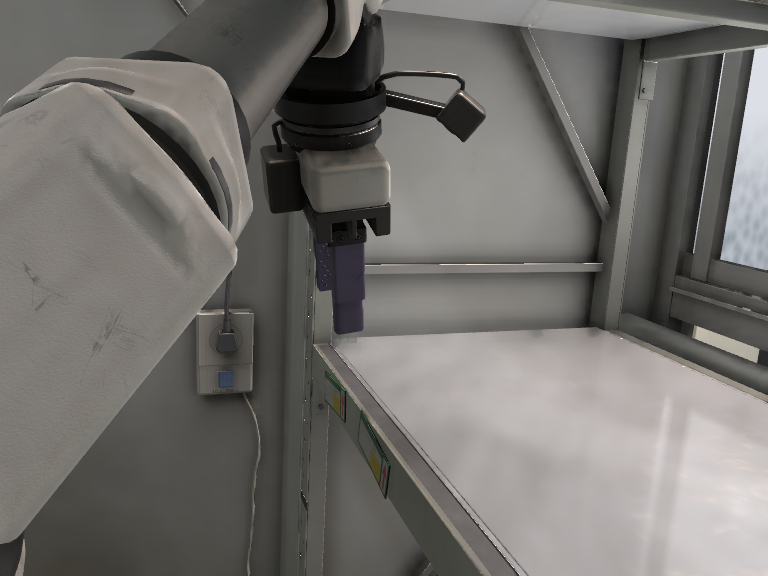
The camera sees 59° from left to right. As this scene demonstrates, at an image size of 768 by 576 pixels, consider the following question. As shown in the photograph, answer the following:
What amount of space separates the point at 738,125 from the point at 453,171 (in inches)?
17.18

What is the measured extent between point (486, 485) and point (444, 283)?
492 millimetres

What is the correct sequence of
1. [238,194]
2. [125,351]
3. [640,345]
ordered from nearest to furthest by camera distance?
1. [125,351]
2. [238,194]
3. [640,345]

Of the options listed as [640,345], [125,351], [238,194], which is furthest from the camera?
[640,345]

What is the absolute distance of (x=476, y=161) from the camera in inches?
39.24

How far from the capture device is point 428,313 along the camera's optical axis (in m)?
1.027

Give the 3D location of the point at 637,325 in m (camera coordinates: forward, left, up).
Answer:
(1.098, -0.413, -0.061)

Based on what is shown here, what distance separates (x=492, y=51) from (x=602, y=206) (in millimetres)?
294

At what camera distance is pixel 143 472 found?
42.48 inches

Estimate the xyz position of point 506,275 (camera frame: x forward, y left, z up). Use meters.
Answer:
(1.056, -0.192, 0.020)

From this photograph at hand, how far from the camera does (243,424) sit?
3.658 feet

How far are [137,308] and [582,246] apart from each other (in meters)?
1.001

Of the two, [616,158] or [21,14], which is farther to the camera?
[616,158]

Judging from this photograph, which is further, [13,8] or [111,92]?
[13,8]

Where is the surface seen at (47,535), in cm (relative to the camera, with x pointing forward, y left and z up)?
(105.2, 52.6, -38.7)

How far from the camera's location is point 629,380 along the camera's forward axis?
0.844 m

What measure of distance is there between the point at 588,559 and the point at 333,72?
36.5 centimetres

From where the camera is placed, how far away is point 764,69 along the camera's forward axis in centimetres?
97.4

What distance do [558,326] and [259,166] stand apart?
1.785ft

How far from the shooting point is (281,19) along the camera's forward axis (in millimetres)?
268

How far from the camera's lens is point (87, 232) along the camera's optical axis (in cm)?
15.8

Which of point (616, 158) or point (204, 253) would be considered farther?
point (616, 158)

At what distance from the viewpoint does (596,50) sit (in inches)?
40.11
